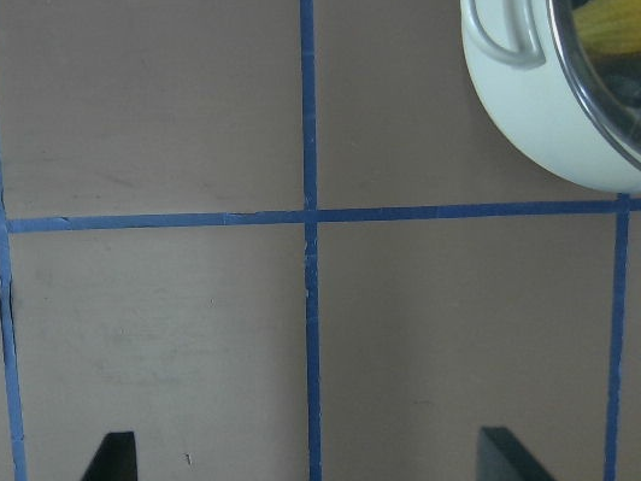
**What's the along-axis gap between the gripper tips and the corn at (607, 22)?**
0.185 m

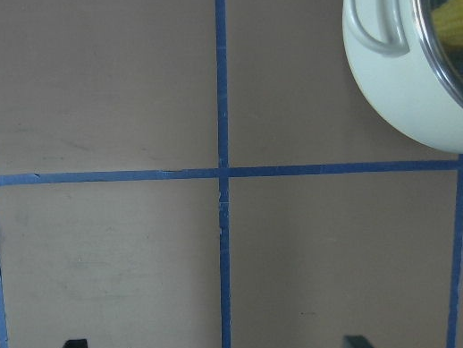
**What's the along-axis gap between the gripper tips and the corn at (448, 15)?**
0.177 m

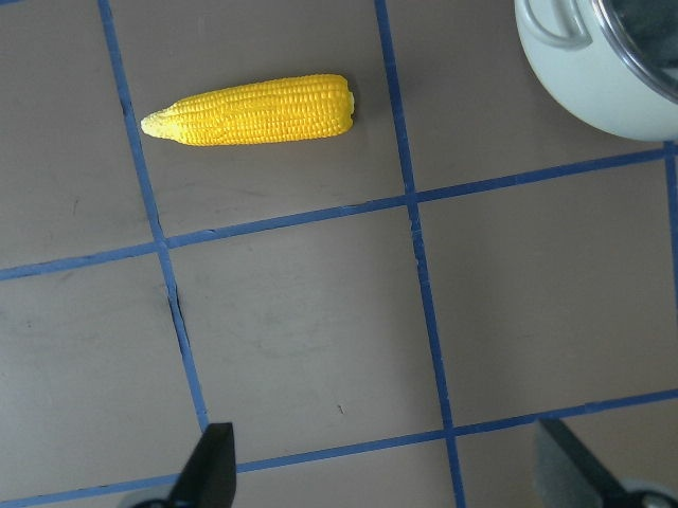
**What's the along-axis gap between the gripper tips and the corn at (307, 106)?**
0.258 m

